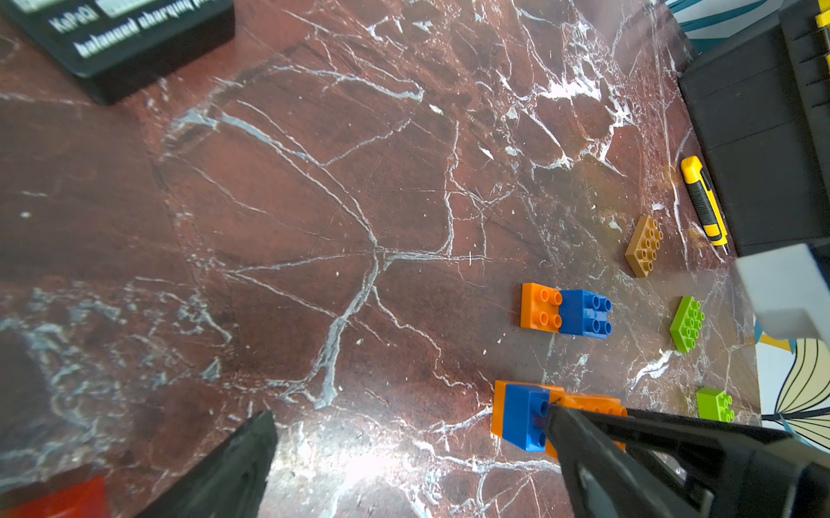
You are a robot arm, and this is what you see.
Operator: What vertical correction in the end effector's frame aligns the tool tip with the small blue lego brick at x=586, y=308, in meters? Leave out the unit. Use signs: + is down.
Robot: 0.040
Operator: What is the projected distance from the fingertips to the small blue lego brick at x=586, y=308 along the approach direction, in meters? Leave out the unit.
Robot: 0.114
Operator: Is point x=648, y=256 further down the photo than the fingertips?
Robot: No.
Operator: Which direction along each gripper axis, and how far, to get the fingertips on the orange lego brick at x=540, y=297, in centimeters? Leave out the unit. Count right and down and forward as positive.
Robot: 9.3, 3.1, 11.5
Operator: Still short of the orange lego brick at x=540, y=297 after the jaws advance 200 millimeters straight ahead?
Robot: No.
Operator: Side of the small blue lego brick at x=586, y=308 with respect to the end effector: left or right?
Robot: right
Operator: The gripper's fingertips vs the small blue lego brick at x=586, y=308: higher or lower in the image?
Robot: Lower.
